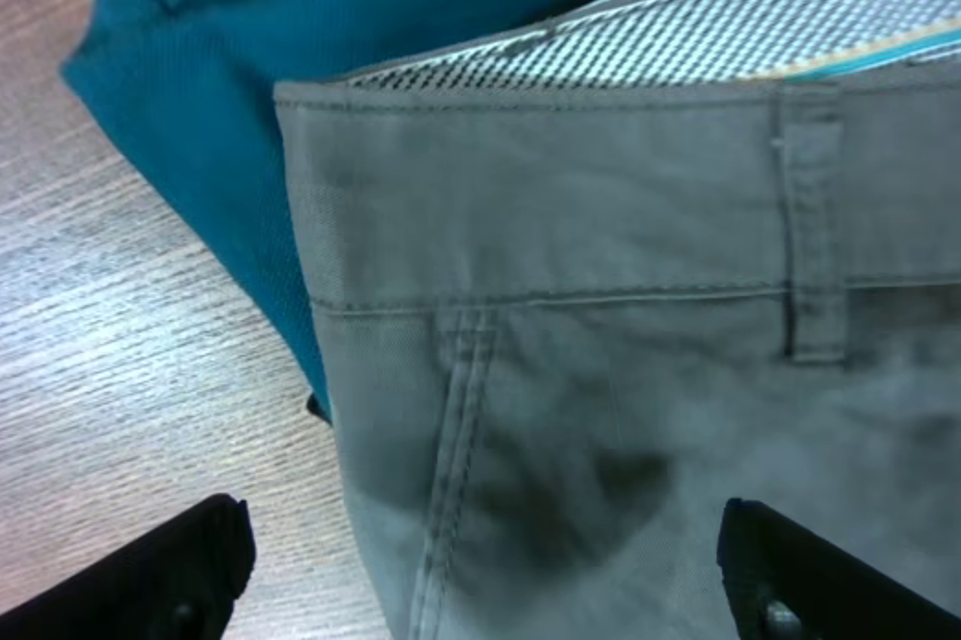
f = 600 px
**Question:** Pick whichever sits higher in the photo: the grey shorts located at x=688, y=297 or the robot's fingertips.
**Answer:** the grey shorts located at x=688, y=297

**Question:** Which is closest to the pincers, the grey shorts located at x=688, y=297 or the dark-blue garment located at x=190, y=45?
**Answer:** the grey shorts

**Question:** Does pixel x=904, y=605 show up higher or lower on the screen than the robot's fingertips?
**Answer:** lower

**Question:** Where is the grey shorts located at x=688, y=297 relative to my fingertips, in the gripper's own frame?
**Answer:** right: 1.5 inches, up: 1.1 inches, forward: 1.1 inches

